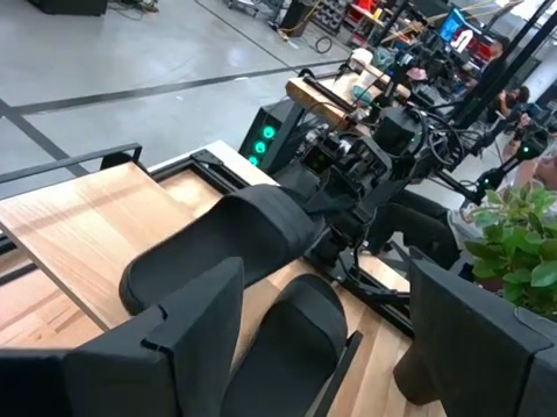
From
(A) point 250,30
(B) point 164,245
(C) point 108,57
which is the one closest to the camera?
(B) point 164,245

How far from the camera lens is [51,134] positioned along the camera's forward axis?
2119 mm

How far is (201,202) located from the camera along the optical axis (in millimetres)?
804

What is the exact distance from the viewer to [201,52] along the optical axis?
13.263 ft

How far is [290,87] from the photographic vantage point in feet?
5.97

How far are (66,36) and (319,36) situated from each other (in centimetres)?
389.0

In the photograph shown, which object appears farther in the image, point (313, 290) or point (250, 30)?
point (250, 30)

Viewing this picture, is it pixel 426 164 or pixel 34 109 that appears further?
pixel 34 109

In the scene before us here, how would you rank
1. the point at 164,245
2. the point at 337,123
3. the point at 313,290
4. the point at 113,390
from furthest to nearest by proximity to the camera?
the point at 337,123 → the point at 313,290 → the point at 164,245 → the point at 113,390

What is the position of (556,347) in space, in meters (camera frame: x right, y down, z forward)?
(0.044, 0.022, 0.057)

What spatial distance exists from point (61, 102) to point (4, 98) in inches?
11.11

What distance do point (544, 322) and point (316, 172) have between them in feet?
1.66

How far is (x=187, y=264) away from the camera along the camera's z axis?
37.1 cm

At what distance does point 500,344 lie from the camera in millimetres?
62

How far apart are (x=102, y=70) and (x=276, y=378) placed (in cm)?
306.7

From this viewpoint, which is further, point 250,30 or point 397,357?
point 250,30

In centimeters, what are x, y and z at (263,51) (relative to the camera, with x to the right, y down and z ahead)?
(-19.8, -213.1, 514.2)

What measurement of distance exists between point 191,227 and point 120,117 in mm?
2420

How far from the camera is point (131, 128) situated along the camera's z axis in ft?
8.20

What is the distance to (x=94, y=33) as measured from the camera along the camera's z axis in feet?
10.74

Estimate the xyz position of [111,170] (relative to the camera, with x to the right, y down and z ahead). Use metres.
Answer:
(-0.229, -0.053, 0.529)

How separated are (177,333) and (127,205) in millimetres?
468

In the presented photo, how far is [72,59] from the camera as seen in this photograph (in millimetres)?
2795
